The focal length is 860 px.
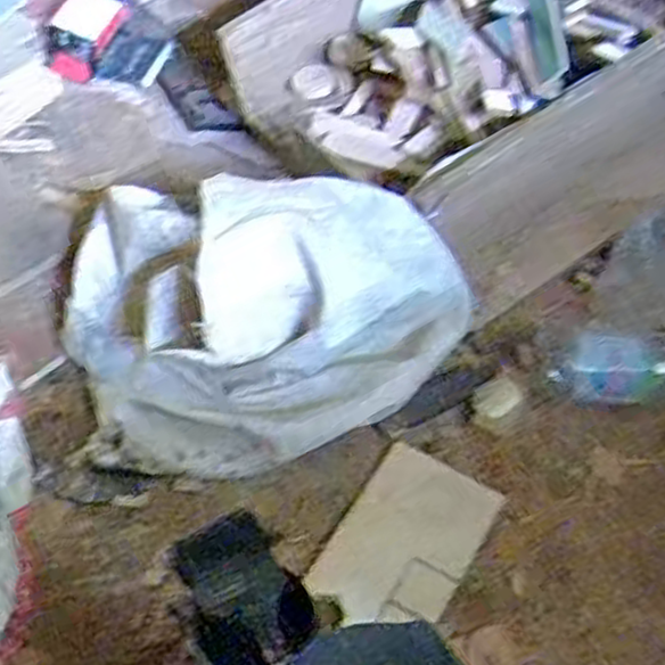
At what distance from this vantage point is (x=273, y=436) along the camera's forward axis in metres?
0.951

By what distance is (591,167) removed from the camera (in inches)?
46.69

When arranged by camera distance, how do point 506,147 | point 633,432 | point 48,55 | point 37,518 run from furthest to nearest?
point 48,55, point 506,147, point 633,432, point 37,518

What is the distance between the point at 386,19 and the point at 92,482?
76.1 centimetres

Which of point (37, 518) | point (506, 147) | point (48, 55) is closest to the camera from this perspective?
point (37, 518)

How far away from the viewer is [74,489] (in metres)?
0.928

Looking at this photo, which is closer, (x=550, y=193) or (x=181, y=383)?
(x=181, y=383)

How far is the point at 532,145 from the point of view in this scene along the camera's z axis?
1.143 m

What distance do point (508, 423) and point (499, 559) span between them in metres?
0.171

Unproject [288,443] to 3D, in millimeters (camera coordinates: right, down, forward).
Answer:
(-50, 122, 951)

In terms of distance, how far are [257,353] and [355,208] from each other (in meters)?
0.196

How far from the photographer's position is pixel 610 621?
878mm

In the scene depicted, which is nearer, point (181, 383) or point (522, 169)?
point (181, 383)

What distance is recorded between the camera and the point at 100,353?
1.003 m

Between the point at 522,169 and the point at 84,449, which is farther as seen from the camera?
the point at 522,169

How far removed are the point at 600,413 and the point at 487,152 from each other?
1.175ft

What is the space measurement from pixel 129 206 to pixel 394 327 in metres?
0.359

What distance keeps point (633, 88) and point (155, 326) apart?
685 millimetres

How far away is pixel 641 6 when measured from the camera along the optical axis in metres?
1.465

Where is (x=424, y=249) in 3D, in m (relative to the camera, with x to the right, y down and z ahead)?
(0.101, -0.092, 0.971)

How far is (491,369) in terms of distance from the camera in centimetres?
102.9

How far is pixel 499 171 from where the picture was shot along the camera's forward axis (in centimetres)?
114.1

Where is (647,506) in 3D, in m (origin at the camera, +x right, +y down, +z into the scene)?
(0.350, 0.194, 1.006)
